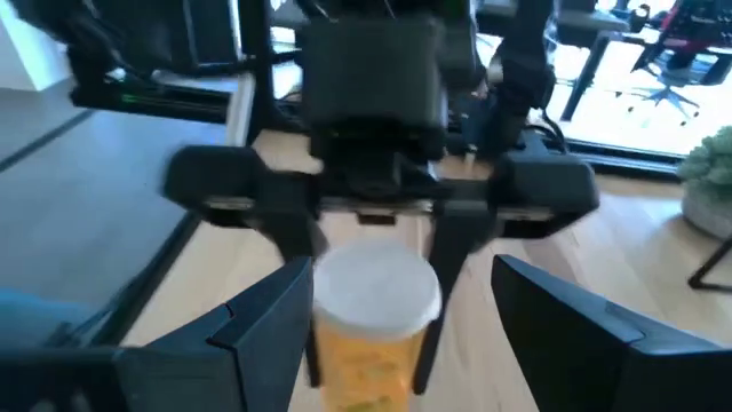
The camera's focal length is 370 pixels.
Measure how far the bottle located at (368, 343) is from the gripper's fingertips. approx. 1.4 in
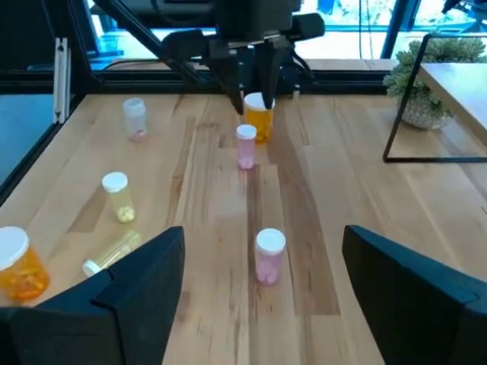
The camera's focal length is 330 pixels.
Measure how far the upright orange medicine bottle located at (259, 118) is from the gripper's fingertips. approx. 15.8 in
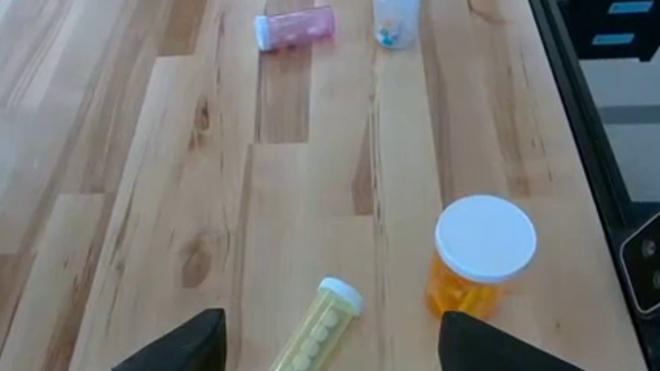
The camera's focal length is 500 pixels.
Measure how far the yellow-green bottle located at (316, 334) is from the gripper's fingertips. approx. 7.0 in
